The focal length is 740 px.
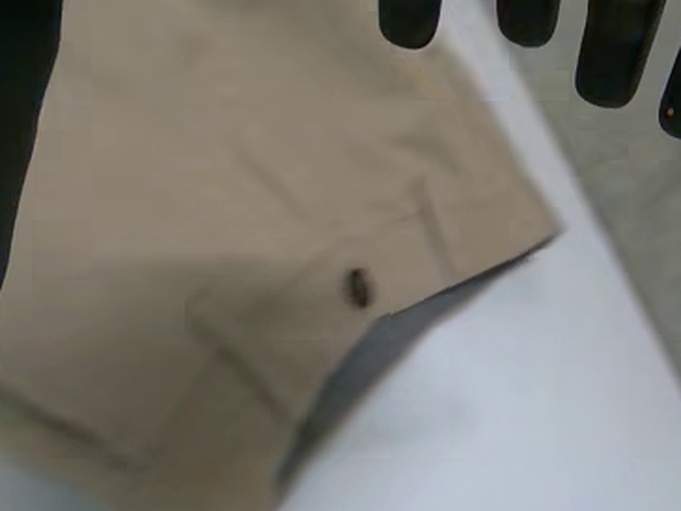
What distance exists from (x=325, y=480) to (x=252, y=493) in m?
0.037

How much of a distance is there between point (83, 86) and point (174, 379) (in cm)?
12.0

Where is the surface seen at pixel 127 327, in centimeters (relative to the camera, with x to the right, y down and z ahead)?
(-7.1, 2.4, 24.9)

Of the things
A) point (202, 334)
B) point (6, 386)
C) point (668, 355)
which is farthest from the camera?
point (668, 355)

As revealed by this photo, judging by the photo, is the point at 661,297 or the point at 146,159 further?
the point at 661,297

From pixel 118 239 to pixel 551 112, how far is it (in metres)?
0.549

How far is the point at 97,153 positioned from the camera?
27.9 cm

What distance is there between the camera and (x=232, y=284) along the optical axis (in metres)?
0.283

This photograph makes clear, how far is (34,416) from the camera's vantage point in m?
0.216

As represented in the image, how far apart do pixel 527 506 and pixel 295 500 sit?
0.148 meters

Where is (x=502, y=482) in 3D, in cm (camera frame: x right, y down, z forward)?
(8.0, 11.1, 35.0)

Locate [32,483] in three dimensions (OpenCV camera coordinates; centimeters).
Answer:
(-8.6, 6.4, 20.6)

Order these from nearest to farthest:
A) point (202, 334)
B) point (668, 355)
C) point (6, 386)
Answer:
point (6, 386) → point (202, 334) → point (668, 355)

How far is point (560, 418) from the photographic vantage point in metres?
0.426

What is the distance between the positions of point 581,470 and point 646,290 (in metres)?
0.280

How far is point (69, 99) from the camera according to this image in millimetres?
283

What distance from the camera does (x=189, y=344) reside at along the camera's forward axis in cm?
26.1

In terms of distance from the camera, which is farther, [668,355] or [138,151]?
[668,355]

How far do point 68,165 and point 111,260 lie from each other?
0.130ft

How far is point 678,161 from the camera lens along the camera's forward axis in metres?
0.630

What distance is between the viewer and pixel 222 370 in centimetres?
26.6

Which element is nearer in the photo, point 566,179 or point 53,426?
point 53,426

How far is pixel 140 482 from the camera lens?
0.743 feet
